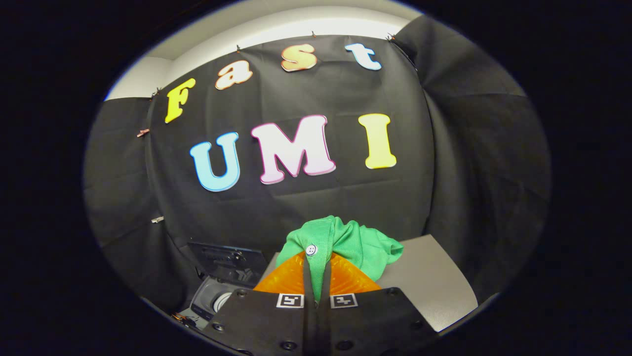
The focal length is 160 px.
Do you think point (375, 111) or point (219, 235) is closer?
point (375, 111)

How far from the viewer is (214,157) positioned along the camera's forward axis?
0.71 metres

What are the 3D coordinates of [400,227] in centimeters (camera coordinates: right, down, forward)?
(43.9, 26.5, 77.7)

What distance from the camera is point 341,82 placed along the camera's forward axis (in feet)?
2.11

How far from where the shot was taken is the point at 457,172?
55.6 centimetres

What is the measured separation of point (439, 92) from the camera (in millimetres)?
486

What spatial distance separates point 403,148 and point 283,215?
2.293 feet

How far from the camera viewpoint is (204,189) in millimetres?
738

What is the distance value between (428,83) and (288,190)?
0.97 m

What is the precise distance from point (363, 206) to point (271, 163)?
1.652 ft

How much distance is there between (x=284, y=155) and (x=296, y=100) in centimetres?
31.0

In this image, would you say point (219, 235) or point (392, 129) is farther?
point (219, 235)

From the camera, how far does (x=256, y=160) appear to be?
724 mm

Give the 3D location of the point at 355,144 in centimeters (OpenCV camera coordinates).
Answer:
(16.1, -21.1, 70.9)

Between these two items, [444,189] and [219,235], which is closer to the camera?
[444,189]

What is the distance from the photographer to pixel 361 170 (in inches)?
28.84

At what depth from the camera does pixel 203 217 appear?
770mm
